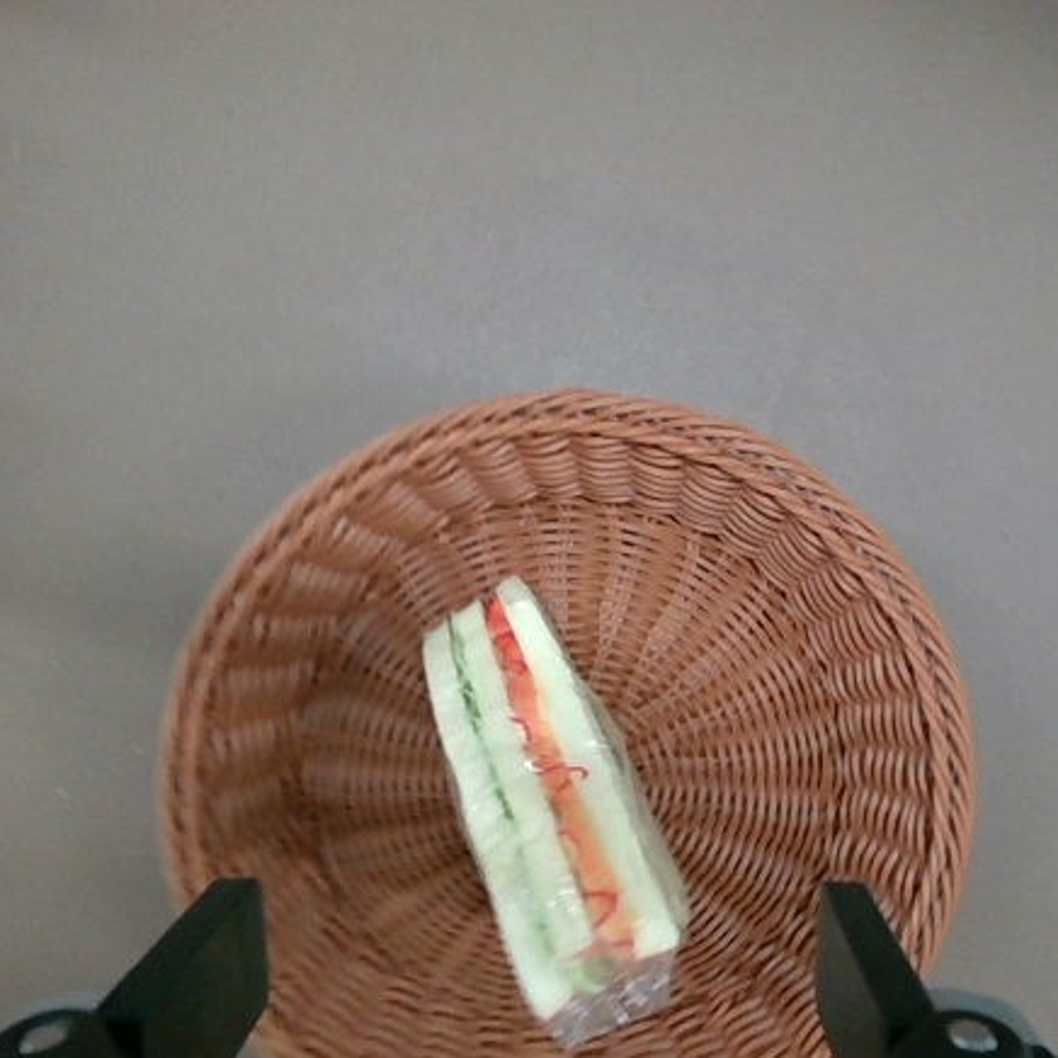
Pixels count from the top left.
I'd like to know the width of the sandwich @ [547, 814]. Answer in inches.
2.2 inches
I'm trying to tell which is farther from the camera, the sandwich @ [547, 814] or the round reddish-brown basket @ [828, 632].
the round reddish-brown basket
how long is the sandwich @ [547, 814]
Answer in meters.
0.152 meters
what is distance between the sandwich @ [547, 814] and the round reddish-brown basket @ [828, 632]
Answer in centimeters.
14.1 centimeters
